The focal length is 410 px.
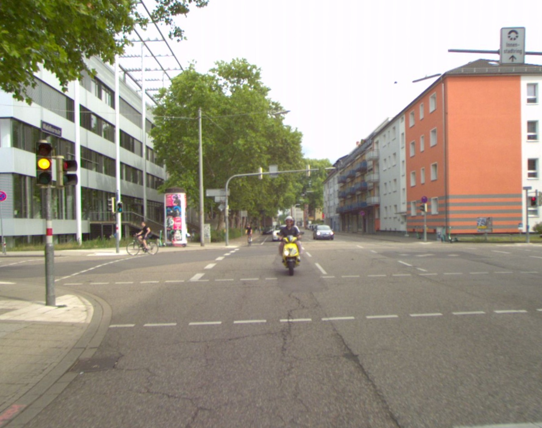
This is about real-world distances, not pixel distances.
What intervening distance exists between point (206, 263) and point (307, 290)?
7.75 m

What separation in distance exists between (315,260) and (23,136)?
31.4 metres

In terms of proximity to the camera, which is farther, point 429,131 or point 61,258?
point 429,131

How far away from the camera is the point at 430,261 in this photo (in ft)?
50.1

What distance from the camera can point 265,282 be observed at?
1138 centimetres

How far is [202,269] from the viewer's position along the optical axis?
14.5 metres

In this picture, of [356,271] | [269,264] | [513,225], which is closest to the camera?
[356,271]

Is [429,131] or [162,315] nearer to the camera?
[162,315]

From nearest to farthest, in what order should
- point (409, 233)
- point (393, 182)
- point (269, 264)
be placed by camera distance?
point (269, 264), point (409, 233), point (393, 182)

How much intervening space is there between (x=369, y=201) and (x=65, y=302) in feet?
149

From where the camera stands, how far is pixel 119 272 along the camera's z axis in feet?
47.0

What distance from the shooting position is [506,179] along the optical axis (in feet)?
98.4

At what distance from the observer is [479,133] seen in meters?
30.1

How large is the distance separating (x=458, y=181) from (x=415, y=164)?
300 inches

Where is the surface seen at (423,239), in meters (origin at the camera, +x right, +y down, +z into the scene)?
(12.80, 2.15, 34.12)

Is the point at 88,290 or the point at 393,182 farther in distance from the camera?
the point at 393,182

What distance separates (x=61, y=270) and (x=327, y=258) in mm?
10313

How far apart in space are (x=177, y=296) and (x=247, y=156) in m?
29.1

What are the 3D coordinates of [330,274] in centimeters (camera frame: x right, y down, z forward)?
(183, 186, 1241)

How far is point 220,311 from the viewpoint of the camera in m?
7.89

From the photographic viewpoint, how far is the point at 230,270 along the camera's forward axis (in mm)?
14090

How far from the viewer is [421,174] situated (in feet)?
118

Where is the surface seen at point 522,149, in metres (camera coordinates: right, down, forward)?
(18.43, -4.70, 30.04)
